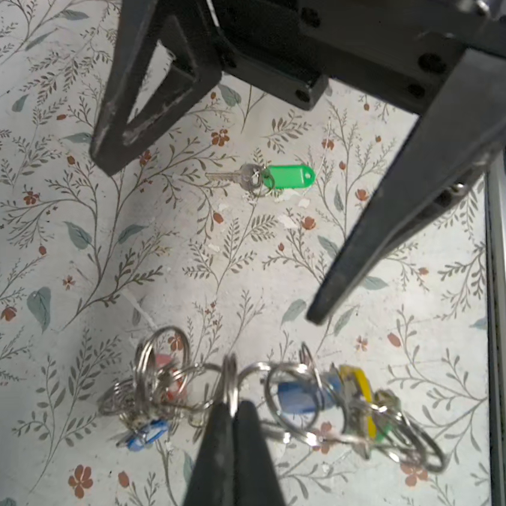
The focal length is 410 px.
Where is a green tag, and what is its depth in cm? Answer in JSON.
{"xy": [280, 175], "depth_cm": 37.4}
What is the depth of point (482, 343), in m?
0.314
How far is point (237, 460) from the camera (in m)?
0.075
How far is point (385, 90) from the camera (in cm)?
15.6
